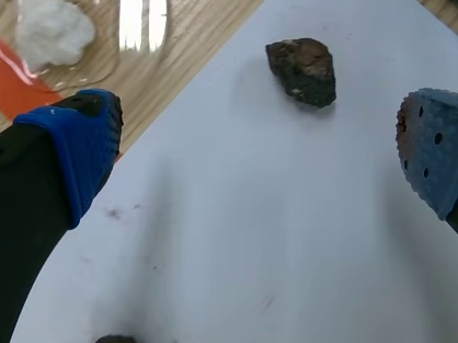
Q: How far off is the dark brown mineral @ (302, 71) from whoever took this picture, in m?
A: 0.140 m.
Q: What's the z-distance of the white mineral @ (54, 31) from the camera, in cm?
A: 14.9 cm.
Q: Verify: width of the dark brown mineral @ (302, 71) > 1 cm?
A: Yep.
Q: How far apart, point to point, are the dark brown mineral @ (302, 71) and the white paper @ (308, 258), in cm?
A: 6.7 cm.
